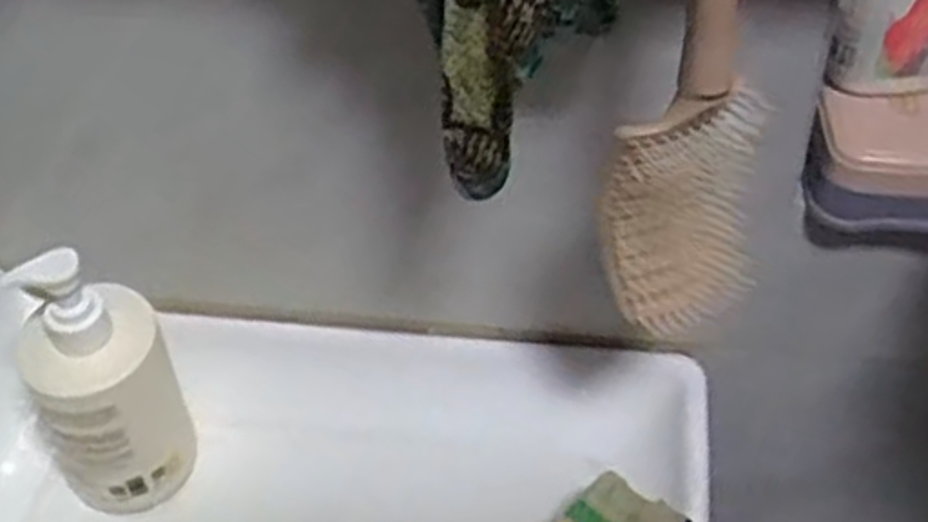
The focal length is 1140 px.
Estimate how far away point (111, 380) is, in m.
0.600
